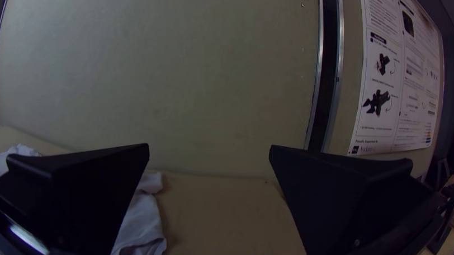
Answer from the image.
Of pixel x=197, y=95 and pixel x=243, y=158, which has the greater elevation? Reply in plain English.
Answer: It's pixel x=197, y=95.
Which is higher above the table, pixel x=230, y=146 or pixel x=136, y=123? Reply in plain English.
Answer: It's pixel x=136, y=123.
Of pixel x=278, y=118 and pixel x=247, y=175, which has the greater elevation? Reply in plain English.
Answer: Pixel x=278, y=118 is higher.
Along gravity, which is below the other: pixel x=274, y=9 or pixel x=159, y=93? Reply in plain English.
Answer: It's pixel x=159, y=93.
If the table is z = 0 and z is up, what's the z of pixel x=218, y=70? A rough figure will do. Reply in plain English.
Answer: Its height is 32 cm.
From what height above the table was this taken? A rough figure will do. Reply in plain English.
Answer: It's 30 cm up.
